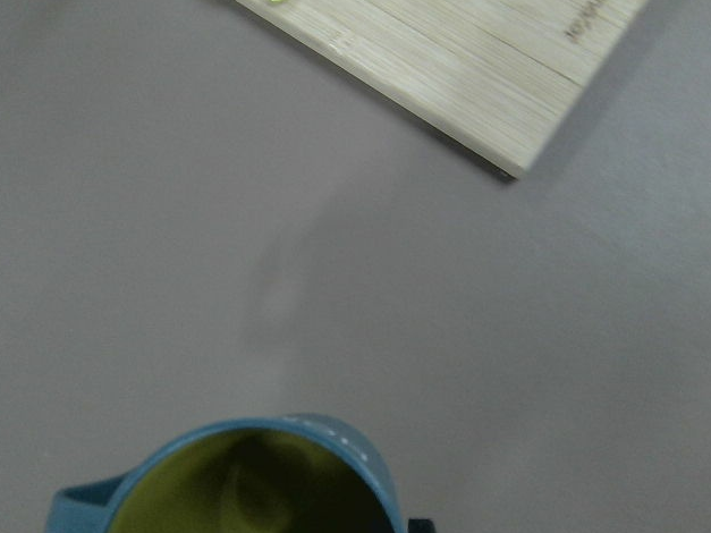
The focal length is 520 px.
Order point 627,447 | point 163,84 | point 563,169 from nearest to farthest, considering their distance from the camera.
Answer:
point 627,447 → point 563,169 → point 163,84

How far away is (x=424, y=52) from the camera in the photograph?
337 millimetres

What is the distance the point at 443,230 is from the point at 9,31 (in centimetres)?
37.2

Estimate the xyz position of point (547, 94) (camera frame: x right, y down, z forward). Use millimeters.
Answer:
(118, -106, 321)

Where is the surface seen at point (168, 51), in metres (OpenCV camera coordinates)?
(-0.137, -0.158, 0.384)

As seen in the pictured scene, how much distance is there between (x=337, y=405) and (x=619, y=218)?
0.684ft

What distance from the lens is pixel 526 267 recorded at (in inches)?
12.77

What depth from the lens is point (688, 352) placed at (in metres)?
0.30

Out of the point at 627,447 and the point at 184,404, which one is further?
the point at 184,404

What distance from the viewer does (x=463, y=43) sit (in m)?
0.33

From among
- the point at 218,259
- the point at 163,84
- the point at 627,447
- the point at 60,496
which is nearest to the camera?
the point at 60,496

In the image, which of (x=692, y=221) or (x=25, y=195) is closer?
(x=692, y=221)

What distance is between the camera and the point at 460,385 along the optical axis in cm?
31.9

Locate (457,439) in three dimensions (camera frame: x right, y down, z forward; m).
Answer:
(0.061, 0.104, 0.315)

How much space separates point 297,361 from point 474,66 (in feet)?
0.72

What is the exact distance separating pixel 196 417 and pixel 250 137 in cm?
19.1

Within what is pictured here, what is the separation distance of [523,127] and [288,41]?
0.17m

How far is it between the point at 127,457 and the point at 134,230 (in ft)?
0.50

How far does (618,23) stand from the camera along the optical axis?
12.63 inches

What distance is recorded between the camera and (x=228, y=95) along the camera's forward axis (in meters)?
0.37

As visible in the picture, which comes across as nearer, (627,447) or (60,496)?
(60,496)

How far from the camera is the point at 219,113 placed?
0.37m

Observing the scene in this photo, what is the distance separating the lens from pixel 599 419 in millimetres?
306
